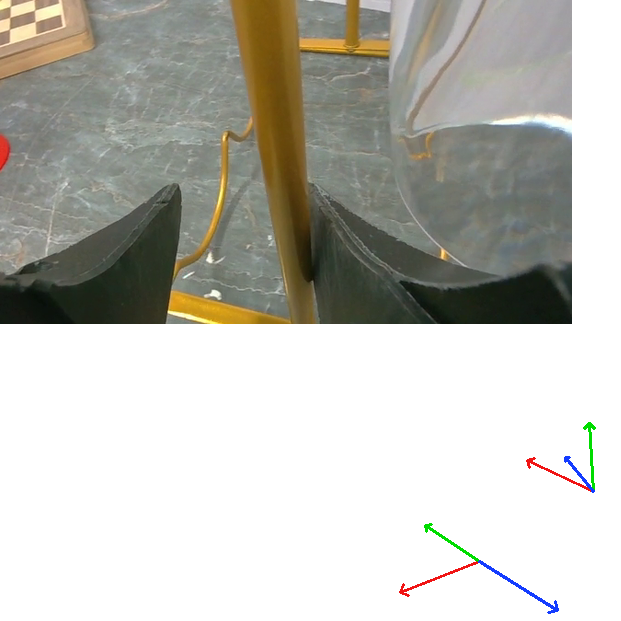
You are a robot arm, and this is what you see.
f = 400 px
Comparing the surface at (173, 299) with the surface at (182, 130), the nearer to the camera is the surface at (173, 299).
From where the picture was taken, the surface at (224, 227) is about 27.8 centimetres away.
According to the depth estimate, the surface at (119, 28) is 45.2 centimetres from the camera.
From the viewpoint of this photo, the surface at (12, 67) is 40.0 centimetres away.
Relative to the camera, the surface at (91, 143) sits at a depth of 33.5 centimetres.
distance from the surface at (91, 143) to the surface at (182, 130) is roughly 8.2 centimetres
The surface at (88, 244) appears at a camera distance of 8.6 centimetres.
